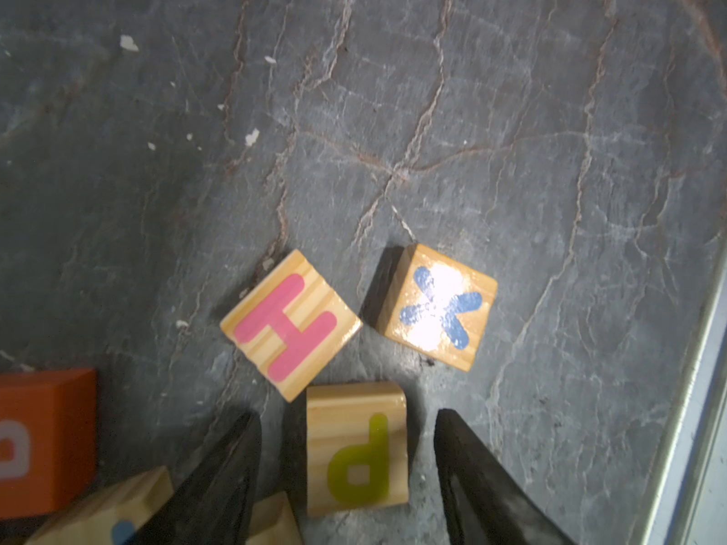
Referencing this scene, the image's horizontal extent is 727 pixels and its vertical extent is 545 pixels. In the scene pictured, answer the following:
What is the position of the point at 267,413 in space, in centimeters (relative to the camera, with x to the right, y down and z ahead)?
(-3.1, 4.3, 9.9)

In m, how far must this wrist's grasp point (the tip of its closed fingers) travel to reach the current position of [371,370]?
0.020

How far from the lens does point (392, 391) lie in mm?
96

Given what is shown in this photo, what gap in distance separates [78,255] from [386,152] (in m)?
0.104

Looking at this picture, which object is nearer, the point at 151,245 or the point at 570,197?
the point at 151,245

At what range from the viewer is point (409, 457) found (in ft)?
0.356

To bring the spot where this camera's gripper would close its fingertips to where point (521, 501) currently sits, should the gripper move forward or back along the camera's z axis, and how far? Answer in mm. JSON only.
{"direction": "back", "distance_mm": 33}

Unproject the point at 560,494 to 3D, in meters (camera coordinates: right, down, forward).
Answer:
(0.073, 0.077, 0.120)

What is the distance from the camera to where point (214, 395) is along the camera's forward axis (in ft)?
0.314

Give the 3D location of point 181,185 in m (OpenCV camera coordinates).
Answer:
(-0.059, -0.027, 0.095)

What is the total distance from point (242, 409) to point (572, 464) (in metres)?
0.123

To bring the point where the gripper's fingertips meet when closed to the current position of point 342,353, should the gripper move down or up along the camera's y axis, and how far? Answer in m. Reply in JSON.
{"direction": "up", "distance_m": 0.021}

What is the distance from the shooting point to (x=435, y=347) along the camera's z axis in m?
0.096

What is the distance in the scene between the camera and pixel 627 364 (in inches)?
5.04

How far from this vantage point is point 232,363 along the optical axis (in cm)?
9.7

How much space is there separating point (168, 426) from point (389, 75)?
13.3cm

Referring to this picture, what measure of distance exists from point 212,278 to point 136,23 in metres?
0.082

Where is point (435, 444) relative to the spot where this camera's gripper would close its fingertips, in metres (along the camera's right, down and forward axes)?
(0.028, 0.006, 0.007)

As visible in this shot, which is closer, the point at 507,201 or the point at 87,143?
the point at 87,143

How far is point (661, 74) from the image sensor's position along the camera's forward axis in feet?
0.445

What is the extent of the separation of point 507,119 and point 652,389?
11.7cm

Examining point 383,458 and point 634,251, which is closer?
point 383,458

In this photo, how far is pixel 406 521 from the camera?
0.354 ft

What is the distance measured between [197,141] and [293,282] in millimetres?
56

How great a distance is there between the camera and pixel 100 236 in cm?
9.0
